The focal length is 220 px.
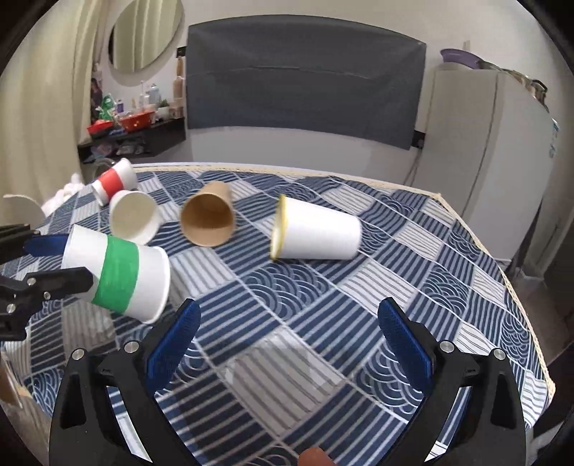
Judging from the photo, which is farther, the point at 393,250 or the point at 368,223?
the point at 368,223

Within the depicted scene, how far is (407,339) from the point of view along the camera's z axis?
0.074 metres

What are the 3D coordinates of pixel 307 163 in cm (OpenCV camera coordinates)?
(10.6, -37.5, 105.2)

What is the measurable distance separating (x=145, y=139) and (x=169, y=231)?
29.81 inches

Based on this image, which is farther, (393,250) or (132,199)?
(393,250)

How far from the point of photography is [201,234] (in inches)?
10.77

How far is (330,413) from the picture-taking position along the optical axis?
4.87 inches

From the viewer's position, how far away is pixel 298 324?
0.622 ft

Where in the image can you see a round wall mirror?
(143,32)

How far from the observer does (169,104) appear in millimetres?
881

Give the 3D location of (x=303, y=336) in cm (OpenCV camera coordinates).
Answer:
(1.5, 8.6, 18.0)

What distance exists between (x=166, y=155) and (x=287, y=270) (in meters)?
1.170

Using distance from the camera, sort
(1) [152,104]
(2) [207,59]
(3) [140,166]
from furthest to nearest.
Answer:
(1) [152,104], (2) [207,59], (3) [140,166]

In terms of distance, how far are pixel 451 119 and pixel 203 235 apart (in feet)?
3.277

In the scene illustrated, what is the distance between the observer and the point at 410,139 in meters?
0.889

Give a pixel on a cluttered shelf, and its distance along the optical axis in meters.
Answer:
[132,136], 0.717 meters

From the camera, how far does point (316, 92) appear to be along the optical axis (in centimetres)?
82.7

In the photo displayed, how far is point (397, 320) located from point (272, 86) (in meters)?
1.048

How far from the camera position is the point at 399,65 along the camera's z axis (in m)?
0.681

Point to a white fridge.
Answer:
(502, 143)

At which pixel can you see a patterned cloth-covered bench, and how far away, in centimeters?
(323, 322), 19.2 centimeters
